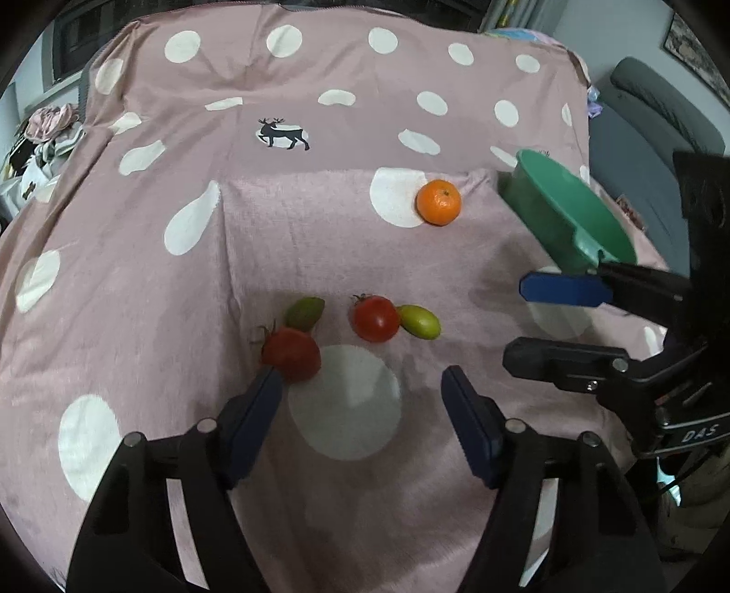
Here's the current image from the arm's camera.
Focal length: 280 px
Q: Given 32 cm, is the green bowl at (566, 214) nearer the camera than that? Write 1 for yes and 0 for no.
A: 1
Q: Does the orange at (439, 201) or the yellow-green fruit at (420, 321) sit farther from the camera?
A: orange
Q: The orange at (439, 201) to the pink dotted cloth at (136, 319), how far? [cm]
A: 26.4
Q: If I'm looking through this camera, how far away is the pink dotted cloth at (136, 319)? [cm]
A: 14.3
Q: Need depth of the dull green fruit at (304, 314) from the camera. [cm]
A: 16.6
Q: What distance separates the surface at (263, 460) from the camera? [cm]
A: 10.6
